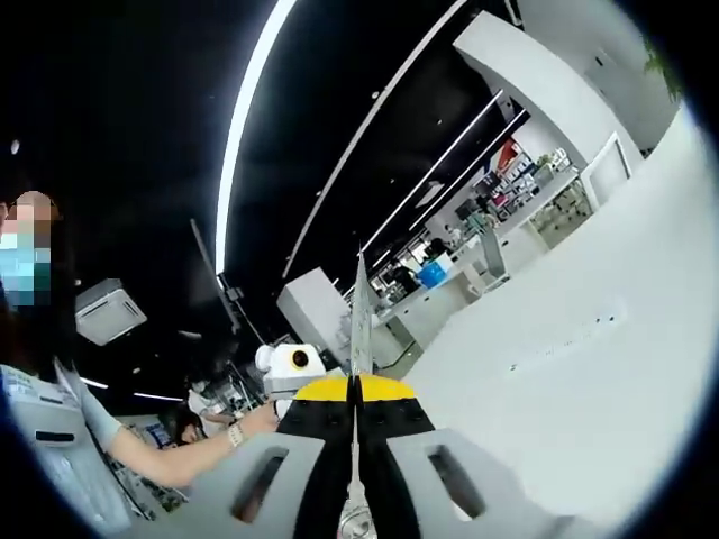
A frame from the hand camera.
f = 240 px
Going straight from the surface at column 401, row 363 to the surface at column 480, row 281 covers 1.68 m.
Going straight from the surface at column 484, row 290 to the surface at column 485, row 139 covers 3.92 m.
Going straight from the surface at column 535, row 274 to the surface at column 439, row 80 covers 3.10 m.
Measured from the camera, the surface at column 535, row 274 is 0.65 m away.
By my estimate, the surface at column 480, row 281 is 2.69 m from the camera.
Of the surface at column 401, row 363 and the surface at column 484, row 290, the shallower in depth is the surface at column 484, row 290.
Out of the surface at column 425, row 305 and the surface at column 485, row 139, the one further from the camera is the surface at column 485, row 139.
